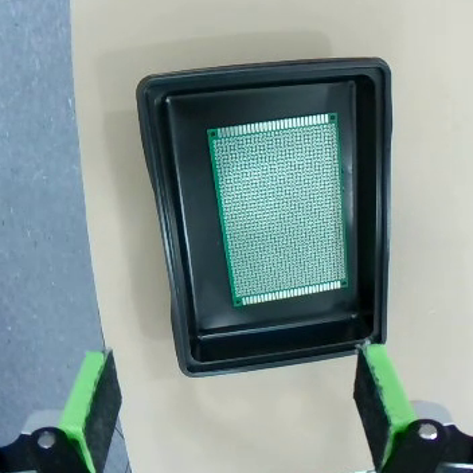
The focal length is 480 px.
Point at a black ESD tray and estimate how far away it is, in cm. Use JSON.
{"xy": [219, 337], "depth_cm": 31.9}
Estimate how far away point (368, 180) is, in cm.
28.1
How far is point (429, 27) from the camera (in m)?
0.277
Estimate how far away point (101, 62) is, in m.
0.265
